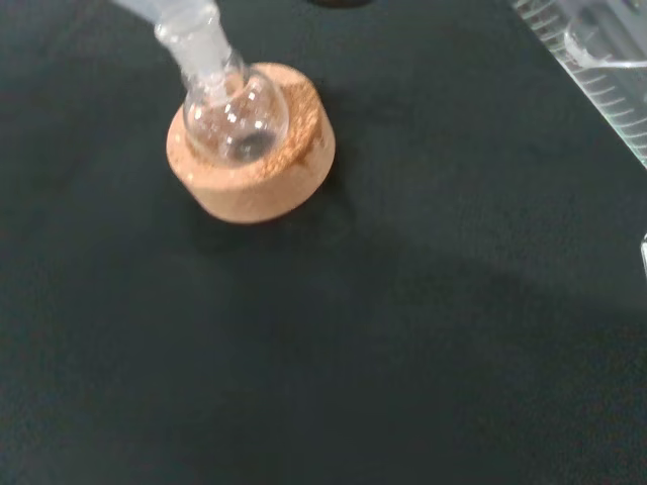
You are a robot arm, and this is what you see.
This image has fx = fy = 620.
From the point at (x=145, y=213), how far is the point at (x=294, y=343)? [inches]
4.6

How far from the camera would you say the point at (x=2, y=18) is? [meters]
0.467

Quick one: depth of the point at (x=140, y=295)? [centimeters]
29.8

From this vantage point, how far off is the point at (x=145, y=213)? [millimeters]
324

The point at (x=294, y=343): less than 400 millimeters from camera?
yes

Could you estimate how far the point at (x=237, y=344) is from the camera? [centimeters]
27.0

